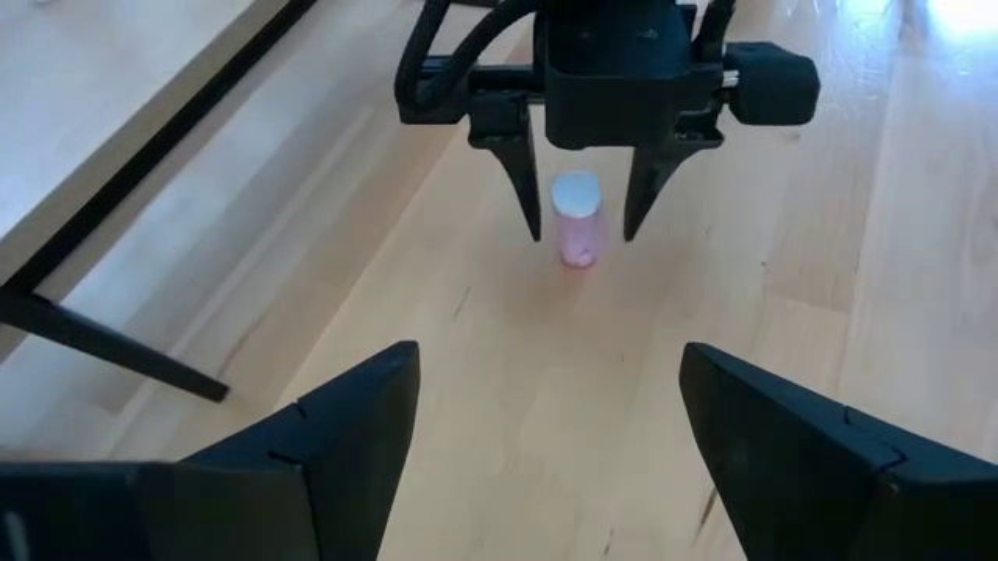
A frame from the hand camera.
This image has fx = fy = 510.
The bottle near (580, 246) has a width of 23 mm.
